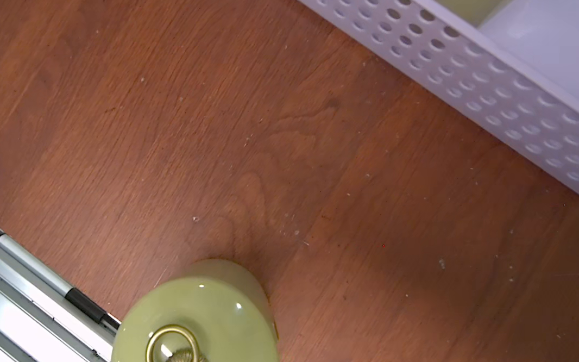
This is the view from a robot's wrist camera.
Q: distance from camera to the table seen at <80, 42>? Write numbers in words.
A: Twenty-six centimetres.
Q: How far is the basket seen at <419, 42> from pixel <342, 224>? Write numbers in words.
A: Twelve centimetres.
Q: What distance separates the basket seen at <419, 42> from the camera? Write numbers in words.
A: Twenty-two centimetres.
Q: Camera distance of pixel <409, 254>? Write numbers in words.
A: Twenty-six centimetres.
Q: how far away is pixel <295, 52> from the camera in this shot
Write numbers in words.
A: Twenty-seven centimetres.
Q: I want to know how far pixel <342, 224> is from the camera. Write numbers in words.
A: Twenty-six centimetres.
